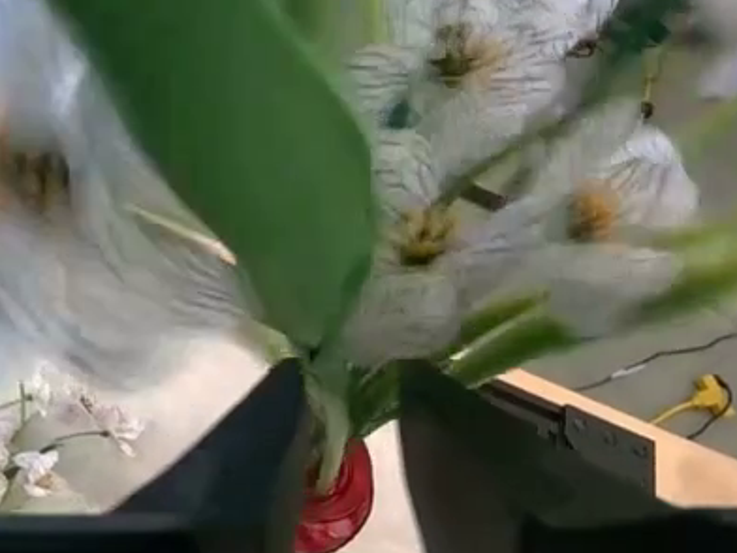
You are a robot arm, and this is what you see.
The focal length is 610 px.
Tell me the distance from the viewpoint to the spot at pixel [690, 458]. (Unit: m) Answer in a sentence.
In camera coordinates, the spot at pixel [690, 458] has a depth of 0.407 m.
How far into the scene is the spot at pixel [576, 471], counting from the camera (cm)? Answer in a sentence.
The spot at pixel [576, 471] appears at a camera distance of 7.0 cm.
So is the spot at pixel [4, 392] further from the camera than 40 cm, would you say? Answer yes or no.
no
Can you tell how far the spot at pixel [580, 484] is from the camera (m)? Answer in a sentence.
From the viewpoint of this photo, the spot at pixel [580, 484] is 0.066 m away.
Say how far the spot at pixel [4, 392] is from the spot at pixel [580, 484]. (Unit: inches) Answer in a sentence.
Measured point to point, the spot at pixel [4, 392] and the spot at pixel [580, 484] are 12.1 in apart.
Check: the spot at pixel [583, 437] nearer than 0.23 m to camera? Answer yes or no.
no
